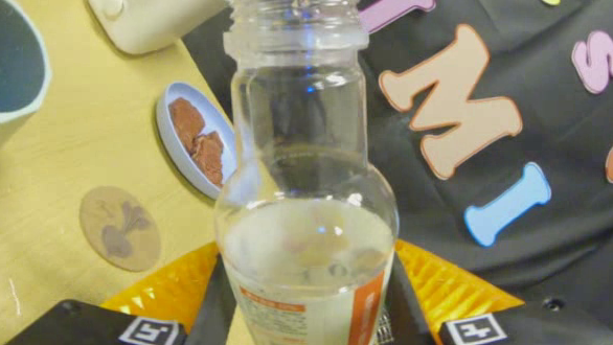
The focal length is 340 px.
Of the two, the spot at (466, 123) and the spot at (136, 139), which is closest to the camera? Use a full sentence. Between the spot at (136, 139) and the spot at (466, 123), the nearer to the camera turns out to be the spot at (136, 139).
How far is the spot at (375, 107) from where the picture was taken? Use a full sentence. From where the picture was taken, the spot at (375, 107) is about 79.1 centimetres away.
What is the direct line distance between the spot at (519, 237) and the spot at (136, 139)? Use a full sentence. Between the spot at (519, 237) and the spot at (136, 139), the distance is 96.1 centimetres.
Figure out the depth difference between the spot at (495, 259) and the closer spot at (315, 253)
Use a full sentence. The spot at (495, 259) is more remote from the camera than the spot at (315, 253) by 72.9 centimetres.
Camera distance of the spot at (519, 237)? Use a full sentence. Along the camera's viewing axis, the spot at (519, 237) is 83.2 centimetres out.
